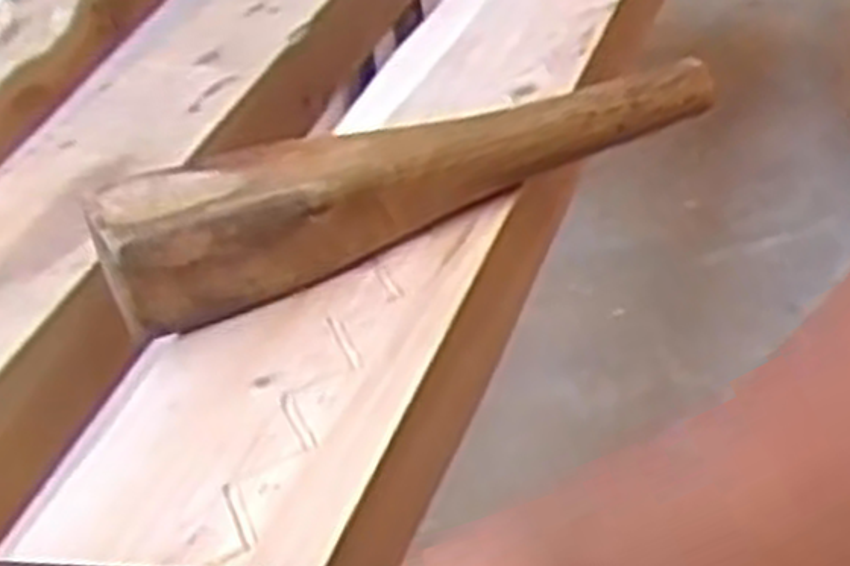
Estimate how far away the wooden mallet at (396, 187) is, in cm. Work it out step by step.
Edge pixels: (95, 253), (713, 98)
Physical size ≈ 27.1 cm
Size in pixels = √((713 - 95)² + (253 - 98)²) = 637 px
Focal length ≈ 1220 px
Depth = focal length × physical size / size in pixels = 1220 × 27.1 / 637 = 51.9 cm
